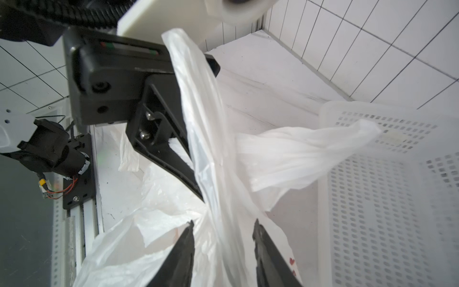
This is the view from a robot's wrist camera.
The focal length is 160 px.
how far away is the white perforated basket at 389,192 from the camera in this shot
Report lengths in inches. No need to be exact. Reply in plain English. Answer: I'd estimate 14 inches.
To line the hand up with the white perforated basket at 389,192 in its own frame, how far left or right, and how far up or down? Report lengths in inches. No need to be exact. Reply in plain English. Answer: The gripper should go 14 inches to the right and 6 inches down.
